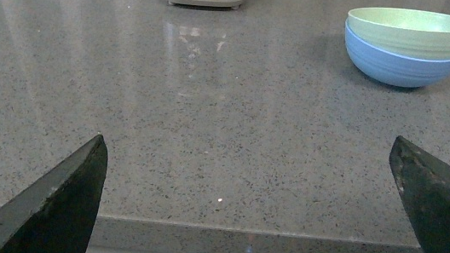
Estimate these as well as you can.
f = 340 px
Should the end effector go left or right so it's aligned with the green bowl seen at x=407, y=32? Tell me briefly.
Right, no doubt.
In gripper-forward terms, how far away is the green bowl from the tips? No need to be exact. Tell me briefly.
The green bowl: 9 inches.
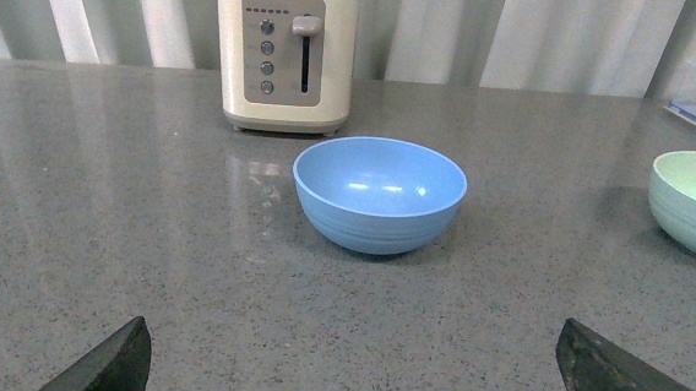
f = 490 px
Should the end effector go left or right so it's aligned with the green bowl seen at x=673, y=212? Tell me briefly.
Right, no doubt.
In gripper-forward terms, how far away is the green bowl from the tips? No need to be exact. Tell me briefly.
The green bowl: 10 inches.
